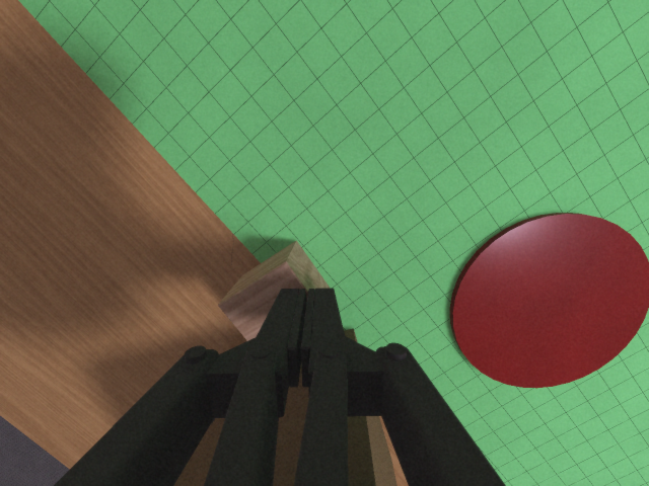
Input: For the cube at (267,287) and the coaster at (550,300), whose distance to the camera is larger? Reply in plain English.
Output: The farther one is the coaster.
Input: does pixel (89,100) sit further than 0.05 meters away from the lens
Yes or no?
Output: Yes
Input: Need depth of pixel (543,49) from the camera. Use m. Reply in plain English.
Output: Maybe 0.112 meters.
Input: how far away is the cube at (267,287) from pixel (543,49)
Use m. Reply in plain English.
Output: Around 0.147 meters.
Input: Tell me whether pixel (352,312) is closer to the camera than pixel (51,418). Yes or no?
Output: Yes
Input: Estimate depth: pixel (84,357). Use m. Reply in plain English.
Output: The depth is 0.156 meters.
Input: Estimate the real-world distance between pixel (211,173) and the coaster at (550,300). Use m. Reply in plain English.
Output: approx 0.175 meters
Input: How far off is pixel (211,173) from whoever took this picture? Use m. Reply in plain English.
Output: I'd estimate 0.128 meters.
